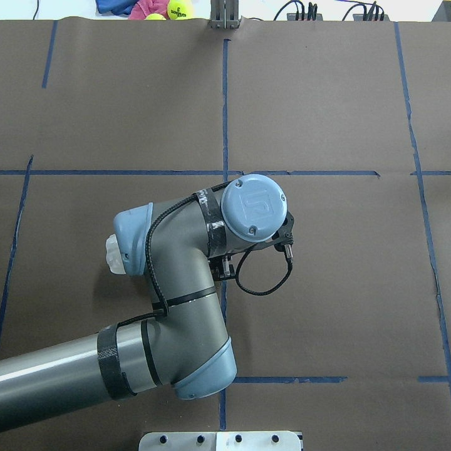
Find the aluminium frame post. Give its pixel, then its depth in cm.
(223, 14), 99.0 cm
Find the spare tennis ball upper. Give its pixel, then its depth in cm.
(176, 9), 112.3 cm
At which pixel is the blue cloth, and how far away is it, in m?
(122, 7), 1.175 m
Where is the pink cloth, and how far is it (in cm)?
(143, 8), 115.9 cm
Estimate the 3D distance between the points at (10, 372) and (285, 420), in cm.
45.8
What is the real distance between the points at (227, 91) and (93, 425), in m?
0.708
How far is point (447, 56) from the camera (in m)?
1.011
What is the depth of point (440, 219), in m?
0.863
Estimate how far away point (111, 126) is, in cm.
93.4
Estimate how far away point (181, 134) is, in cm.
93.0
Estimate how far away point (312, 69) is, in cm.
98.8
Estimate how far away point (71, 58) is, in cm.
98.6
